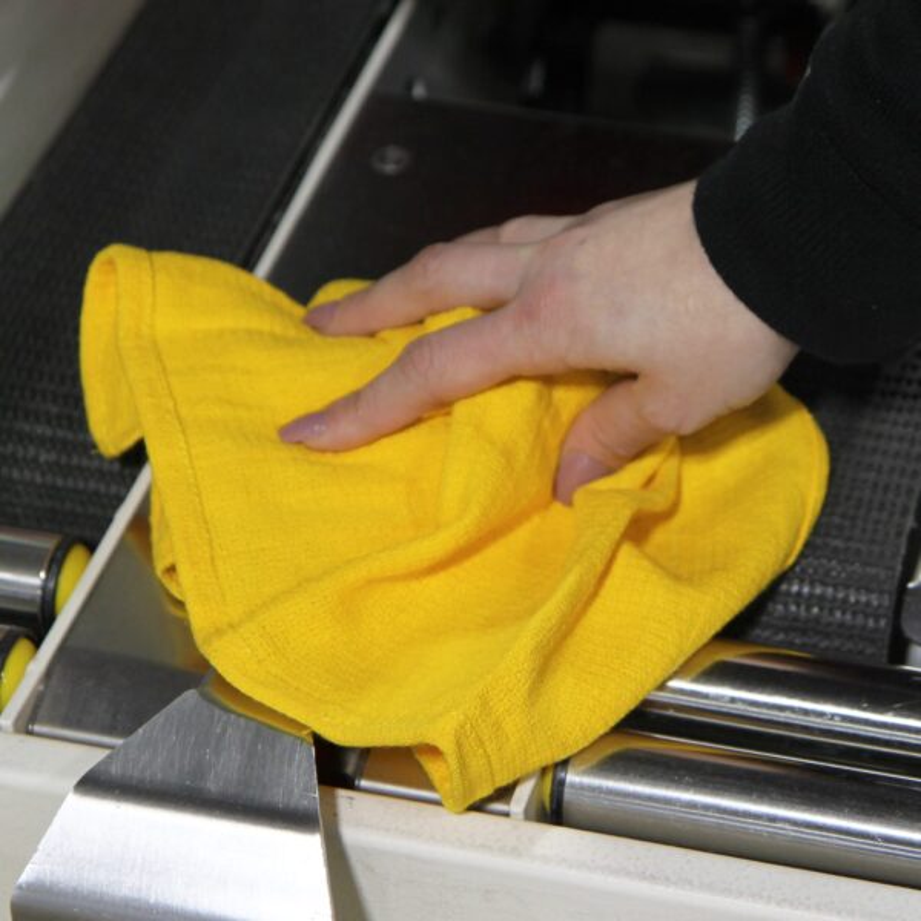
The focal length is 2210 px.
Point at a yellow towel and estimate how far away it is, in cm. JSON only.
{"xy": [425, 528], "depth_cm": 72.7}
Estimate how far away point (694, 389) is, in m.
0.72
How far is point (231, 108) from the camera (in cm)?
96.5
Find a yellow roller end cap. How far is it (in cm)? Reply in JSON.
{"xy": [69, 574], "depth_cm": 74.7}
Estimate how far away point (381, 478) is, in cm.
74.1
